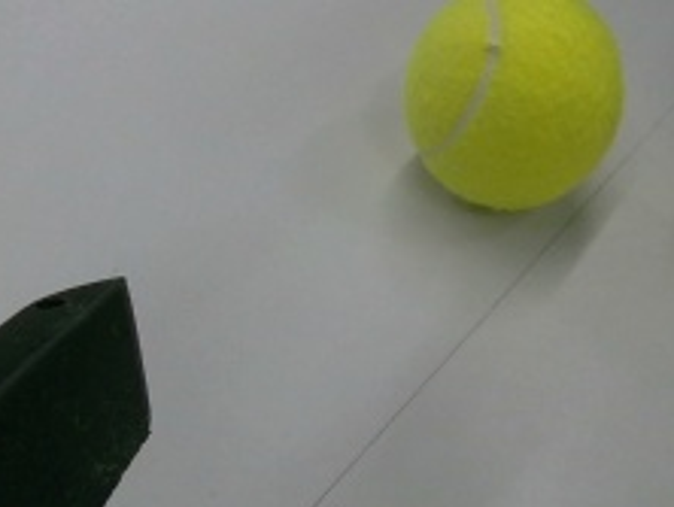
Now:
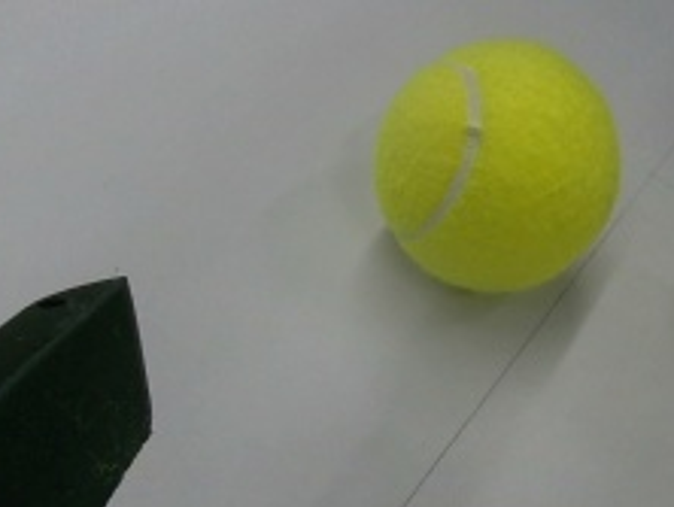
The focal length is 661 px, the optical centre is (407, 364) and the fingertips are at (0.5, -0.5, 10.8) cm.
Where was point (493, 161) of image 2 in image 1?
[510, 74]
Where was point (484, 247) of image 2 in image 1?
[500, 155]
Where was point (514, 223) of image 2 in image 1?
[527, 131]
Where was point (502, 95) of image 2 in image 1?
[518, 18]
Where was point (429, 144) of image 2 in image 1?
[453, 61]
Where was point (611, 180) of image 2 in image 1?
[615, 100]
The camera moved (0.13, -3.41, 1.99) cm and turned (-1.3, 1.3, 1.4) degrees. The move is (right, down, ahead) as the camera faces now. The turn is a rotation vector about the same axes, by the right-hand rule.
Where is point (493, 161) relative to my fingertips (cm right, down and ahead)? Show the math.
Same point in image 1: (510, 74)
Lens distortion: small
Corrected for the turn = (510, 74) rotated by (1.3, -1.3, -1.4) degrees = (488, 55)
Shift in y = 55 - 161 = -106 px
Pixels from centre = 55 - 364 = -309 px
Depth = (focal length * move down - pixels from centre * move ahead) / shift = (661 * (-3.41) - (-309) * 1.99) / (-106) = (-2254.01 - (-614.91)) / (-106) = -1639.1 / (-106) = 15.5 cm
Right of the camera = (x - centre x) * depth / focal length = (493 - 407) * 15.5 / 661 = 2.0 cm
Down from the camera = (y - centre y) * depth / focal length = (161 - 364) * 15.5 / 661 = -4.8 cm
From the fingertips = (right, down, depth) - fingertips = (2.0, -4.8, 15.5) - (0.5, -0.5, 10.8) = (1.5, -4.3, 4.7) cm
If I closed now, would that point be between the fingertips? no
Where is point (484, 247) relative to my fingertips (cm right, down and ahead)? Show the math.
Same point in image 1: (500, 155)
Lens distortion: small
Corrected for the turn = (500, 155) rotated by (1.3, -1.3, -1.4) degrees = (480, 137)
Shift in y = 137 - 247 = -110 px
Pixels from centre = 137 - 364 = -227 px
Depth = (focal length * move down - pixels from centre * move ahead) / shift = (661 * (-3.41) - (-227) * 1.99) / (-110) = (-2254.01 - (-451.73)) / (-110) = -1802.28 / (-110) = 16.4 cm
Right of the camera = (x - centre x) * depth / focal length = (484 - 407) * 16.4 / 661 = 1.9 cm
Down from the camera = (y - centre y) * depth / focal length = (247 - 364) * 16.4 / 661 = -2.9 cm
From the fingertips = (right, down, depth) - fingertips = (1.9, -2.9, 16.4) - (0.5, -0.5, 10.8) = (1.4, -2.4, 5.6) cm
If I closed now, would that point be between the fingertips? no
